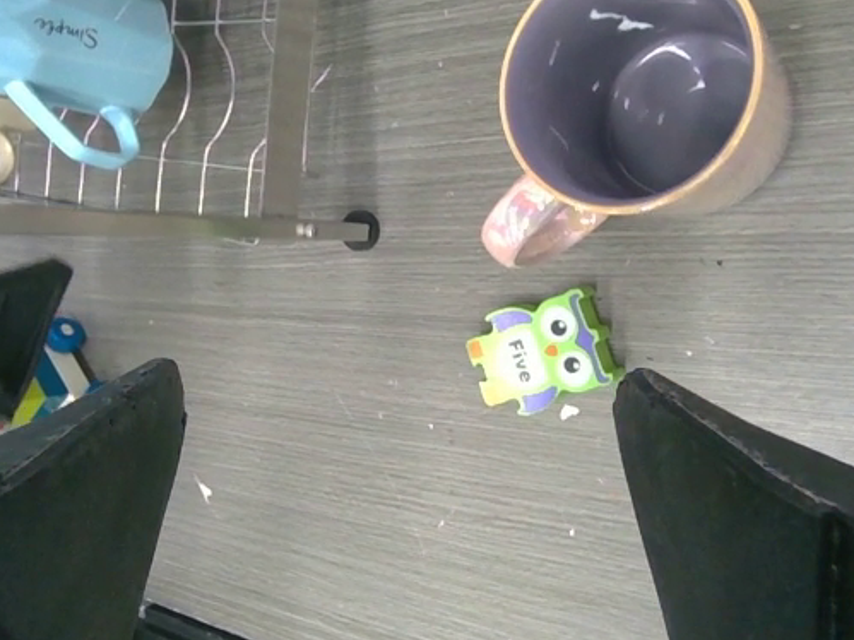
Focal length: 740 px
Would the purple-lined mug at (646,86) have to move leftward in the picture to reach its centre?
yes

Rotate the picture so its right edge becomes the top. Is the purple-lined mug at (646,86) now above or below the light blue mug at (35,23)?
above

